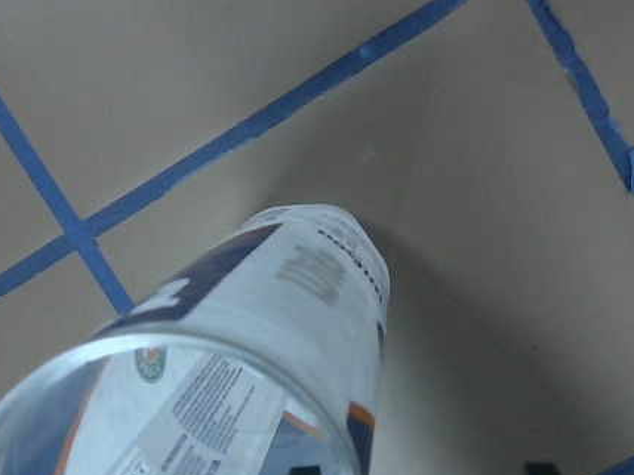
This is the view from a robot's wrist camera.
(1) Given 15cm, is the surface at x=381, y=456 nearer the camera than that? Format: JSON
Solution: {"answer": false}
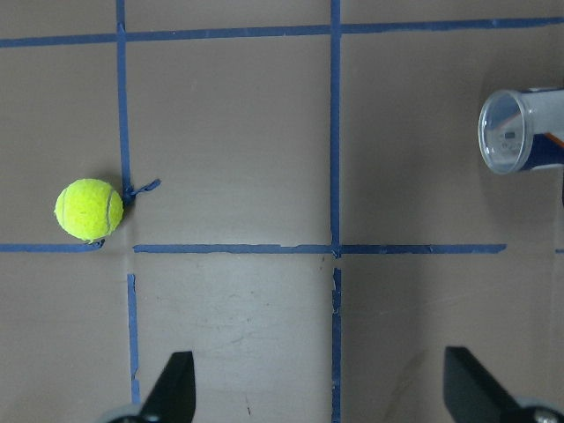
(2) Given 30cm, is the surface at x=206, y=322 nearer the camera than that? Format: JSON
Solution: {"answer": false}
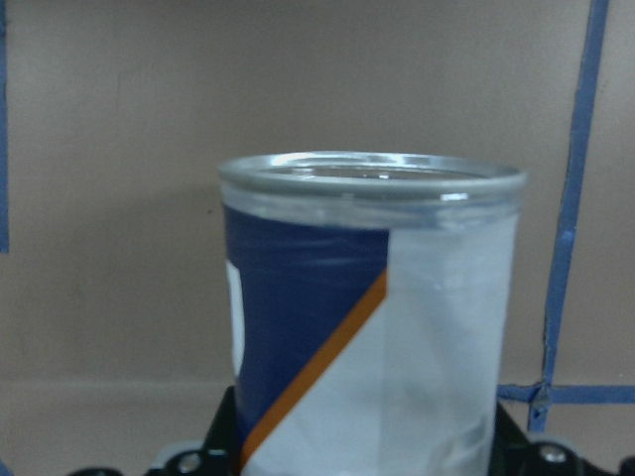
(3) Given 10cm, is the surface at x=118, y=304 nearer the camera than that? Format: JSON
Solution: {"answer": false}
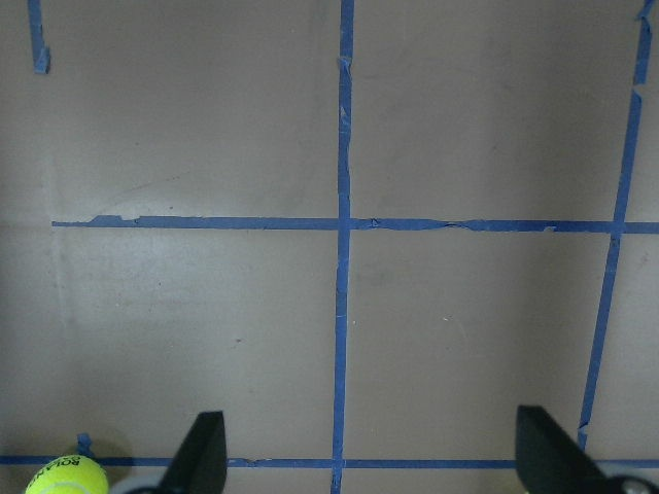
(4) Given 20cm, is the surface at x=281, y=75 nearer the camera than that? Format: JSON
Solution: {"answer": false}
